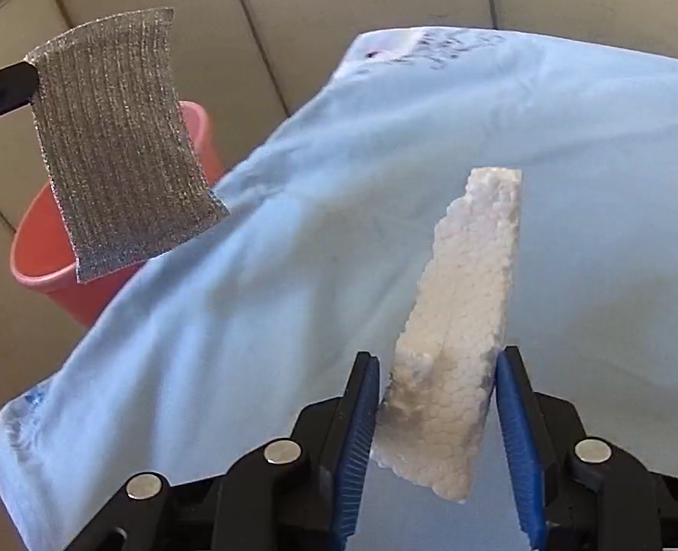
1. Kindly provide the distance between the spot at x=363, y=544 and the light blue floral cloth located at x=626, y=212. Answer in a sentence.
The distance from the spot at x=363, y=544 to the light blue floral cloth located at x=626, y=212 is 18.5 centimeters.
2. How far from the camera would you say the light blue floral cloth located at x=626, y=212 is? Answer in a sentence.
Along the camera's viewing axis, the light blue floral cloth located at x=626, y=212 is 19.1 centimeters out.
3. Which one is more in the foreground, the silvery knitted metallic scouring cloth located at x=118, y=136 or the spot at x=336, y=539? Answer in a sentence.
Between the silvery knitted metallic scouring cloth located at x=118, y=136 and the spot at x=336, y=539, the one that comes first in depth is the spot at x=336, y=539.
